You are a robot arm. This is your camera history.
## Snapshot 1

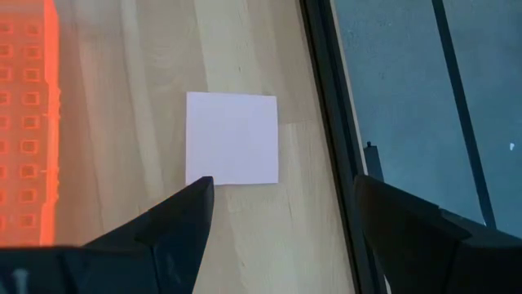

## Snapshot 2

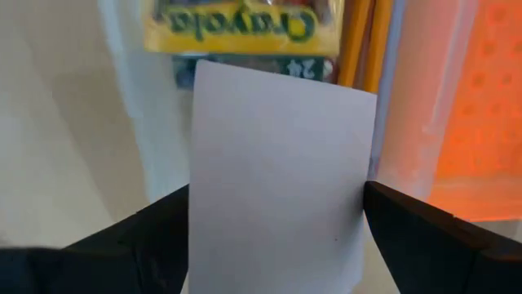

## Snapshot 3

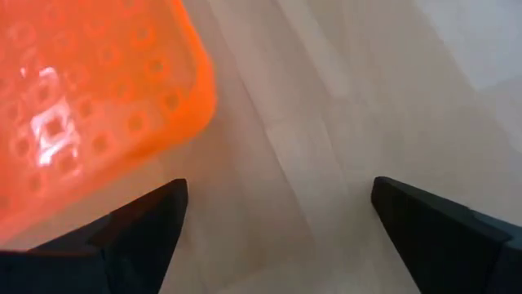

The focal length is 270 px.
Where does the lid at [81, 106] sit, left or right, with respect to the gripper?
Left.
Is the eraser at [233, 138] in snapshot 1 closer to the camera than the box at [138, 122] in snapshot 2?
No.
